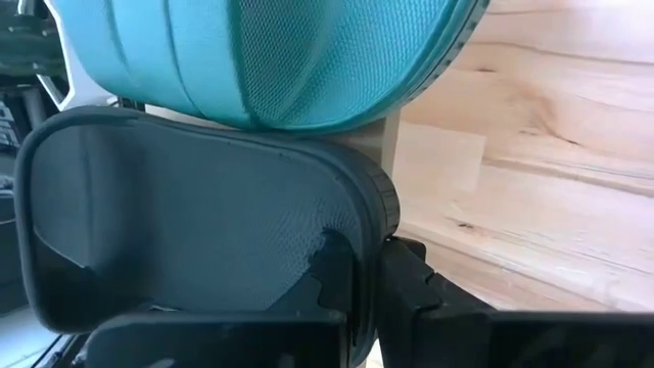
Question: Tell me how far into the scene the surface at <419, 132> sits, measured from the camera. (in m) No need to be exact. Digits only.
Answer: 0.26

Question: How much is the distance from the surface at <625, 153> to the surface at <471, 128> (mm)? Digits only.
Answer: 87

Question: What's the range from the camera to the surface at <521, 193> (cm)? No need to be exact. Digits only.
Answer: 23

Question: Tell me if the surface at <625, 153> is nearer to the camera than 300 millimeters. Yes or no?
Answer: Yes

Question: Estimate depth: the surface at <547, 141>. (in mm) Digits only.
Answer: 212

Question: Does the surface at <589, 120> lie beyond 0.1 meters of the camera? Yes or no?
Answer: Yes

